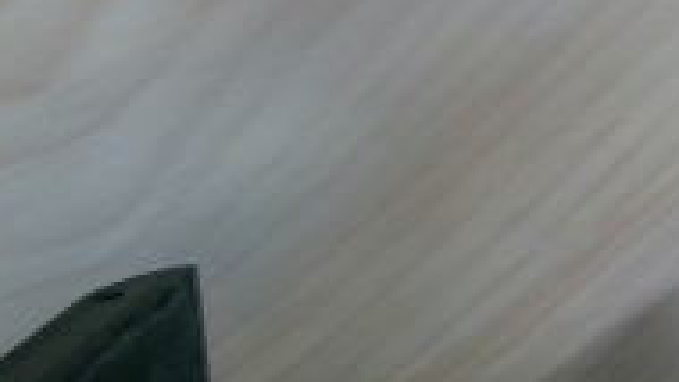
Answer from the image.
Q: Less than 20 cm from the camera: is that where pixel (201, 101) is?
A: yes
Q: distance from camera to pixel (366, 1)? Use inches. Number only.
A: 5.3
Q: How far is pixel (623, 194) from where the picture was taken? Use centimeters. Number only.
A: 12.3
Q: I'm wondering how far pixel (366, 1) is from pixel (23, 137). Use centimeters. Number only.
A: 6.0
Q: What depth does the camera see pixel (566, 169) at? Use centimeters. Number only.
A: 12.6
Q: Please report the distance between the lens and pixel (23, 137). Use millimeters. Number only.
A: 138
